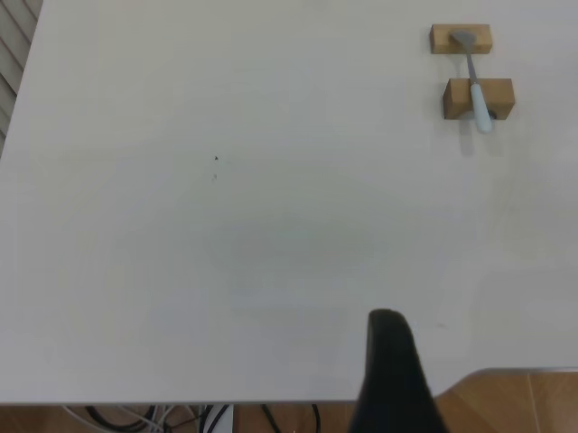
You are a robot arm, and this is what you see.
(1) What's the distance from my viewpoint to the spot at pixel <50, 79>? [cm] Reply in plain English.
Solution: Looking through the camera, the spot at pixel <50, 79> is about 60.6 cm away.
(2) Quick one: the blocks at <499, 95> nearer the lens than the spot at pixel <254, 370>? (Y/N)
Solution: N
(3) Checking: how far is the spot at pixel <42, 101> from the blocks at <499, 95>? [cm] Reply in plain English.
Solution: Measured point to point, the spot at pixel <42, 101> and the blocks at <499, 95> are 46.9 cm apart.
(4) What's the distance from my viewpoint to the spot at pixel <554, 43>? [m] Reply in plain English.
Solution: The spot at pixel <554, 43> is at a depth of 0.608 m.
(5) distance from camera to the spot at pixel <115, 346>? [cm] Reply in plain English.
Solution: The distance between the lens and the spot at pixel <115, 346> is 47.6 cm.
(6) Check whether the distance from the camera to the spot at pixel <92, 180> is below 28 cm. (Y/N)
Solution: N
